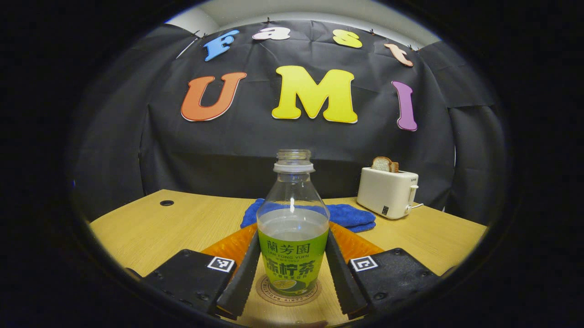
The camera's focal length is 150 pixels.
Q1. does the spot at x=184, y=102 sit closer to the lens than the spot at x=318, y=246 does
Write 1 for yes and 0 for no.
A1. 0

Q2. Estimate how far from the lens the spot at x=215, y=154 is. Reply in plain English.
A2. The camera depth at the spot at x=215, y=154 is 48.3 cm.

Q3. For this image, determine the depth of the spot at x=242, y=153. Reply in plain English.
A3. From the viewpoint of this photo, the spot at x=242, y=153 is 49.2 cm away.

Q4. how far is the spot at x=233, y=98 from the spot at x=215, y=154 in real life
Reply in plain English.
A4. The distance from the spot at x=215, y=154 to the spot at x=233, y=98 is 26.2 cm.

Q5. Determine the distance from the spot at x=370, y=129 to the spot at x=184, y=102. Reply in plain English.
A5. The straight-line distance between the spot at x=370, y=129 and the spot at x=184, y=102 is 82.1 cm.

